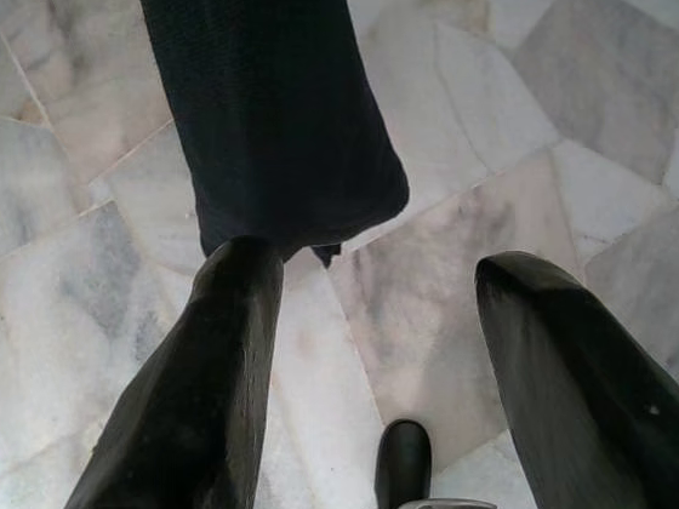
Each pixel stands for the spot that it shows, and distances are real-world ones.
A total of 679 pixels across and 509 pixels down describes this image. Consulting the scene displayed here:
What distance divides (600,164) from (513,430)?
0.772 meters

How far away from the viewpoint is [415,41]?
31.29 inches

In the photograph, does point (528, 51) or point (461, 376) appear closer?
point (461, 376)

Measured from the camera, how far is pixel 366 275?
701mm

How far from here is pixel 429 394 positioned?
667 mm

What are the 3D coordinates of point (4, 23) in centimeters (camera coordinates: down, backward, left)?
(-38.1, -80.5, 55.2)

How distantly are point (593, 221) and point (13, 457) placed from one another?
875mm

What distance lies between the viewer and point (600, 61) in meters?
0.796

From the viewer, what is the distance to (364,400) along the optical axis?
0.666m

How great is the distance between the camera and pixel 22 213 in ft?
2.394

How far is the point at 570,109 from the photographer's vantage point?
30.21 inches

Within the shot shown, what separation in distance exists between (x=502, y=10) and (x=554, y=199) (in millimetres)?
342

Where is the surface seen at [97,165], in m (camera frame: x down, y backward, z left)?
(-0.135, -0.744, 0.366)

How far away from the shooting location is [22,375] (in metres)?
0.683

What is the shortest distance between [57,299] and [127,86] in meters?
0.344

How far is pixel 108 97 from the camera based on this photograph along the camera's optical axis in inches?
30.30

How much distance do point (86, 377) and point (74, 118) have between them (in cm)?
39.6

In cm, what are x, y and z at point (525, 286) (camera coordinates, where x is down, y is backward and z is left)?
(0.5, -7.9, -3.0)

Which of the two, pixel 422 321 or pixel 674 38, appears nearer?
pixel 422 321

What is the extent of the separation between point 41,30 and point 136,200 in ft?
1.147

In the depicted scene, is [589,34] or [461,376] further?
[589,34]
